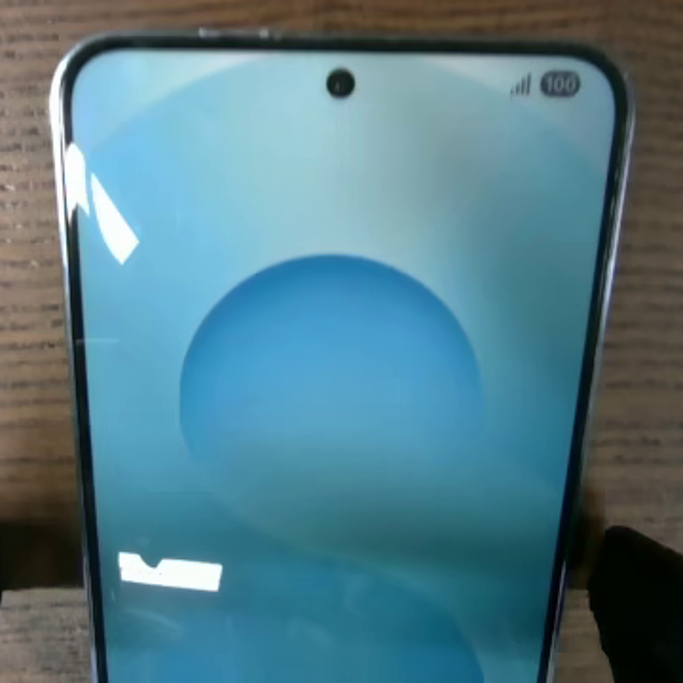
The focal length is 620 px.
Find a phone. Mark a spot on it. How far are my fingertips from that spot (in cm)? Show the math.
Where the fingertips would meet: pixel (296, 560), depth ≈ 9.5 cm
Phone: pixel (342, 196), depth ≈ 8.1 cm
Forward = object depth − fingertip depth = 8.1 − 9.5 = -1.4 cm
Right of the fingertips ≈ 0.6 cm
Down from the fingertips ≈ -5.3 cm
Distance = √(forward² + right² + down²) = √((-1.4)² + 0.6² + (-5.3)²) = 5.5 cm
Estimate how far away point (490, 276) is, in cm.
8.4
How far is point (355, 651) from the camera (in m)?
0.096
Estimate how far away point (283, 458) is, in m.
0.089
